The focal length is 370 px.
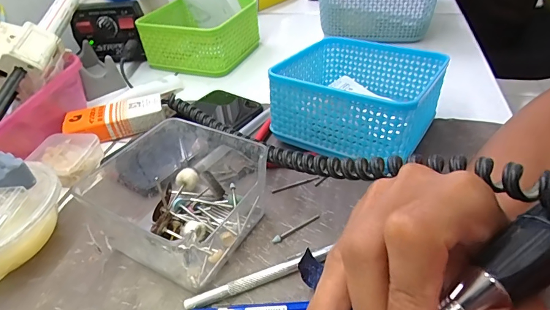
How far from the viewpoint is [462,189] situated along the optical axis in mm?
145

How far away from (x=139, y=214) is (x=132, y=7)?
326 millimetres

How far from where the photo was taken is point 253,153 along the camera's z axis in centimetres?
33.4

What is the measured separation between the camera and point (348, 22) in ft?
1.692

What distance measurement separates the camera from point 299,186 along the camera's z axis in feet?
1.009

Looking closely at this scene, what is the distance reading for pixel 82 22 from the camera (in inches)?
19.74

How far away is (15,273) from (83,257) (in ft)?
0.150

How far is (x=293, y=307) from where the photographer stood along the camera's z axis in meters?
0.218

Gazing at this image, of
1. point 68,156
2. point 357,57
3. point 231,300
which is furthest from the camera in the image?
point 357,57

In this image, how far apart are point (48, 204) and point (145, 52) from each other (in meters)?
0.309

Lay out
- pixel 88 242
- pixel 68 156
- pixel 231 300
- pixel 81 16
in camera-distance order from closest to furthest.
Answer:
pixel 231 300, pixel 88 242, pixel 68 156, pixel 81 16

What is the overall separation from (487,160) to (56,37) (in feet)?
1.333

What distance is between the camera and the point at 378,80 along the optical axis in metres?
0.394

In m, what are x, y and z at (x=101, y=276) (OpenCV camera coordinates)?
(-0.120, 0.084, 0.254)

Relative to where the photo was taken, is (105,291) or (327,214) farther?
(327,214)

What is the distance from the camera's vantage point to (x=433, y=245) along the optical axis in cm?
12.2

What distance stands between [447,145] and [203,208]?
226 mm

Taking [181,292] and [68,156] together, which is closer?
[181,292]

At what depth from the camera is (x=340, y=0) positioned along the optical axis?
0.495 metres

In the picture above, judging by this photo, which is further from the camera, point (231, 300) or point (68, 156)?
point (68, 156)

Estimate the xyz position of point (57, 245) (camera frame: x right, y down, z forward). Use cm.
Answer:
(-16.5, 6.8, 27.8)

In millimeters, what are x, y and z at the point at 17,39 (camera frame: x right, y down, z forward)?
(-249, -111, 355)

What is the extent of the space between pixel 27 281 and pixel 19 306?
19 millimetres
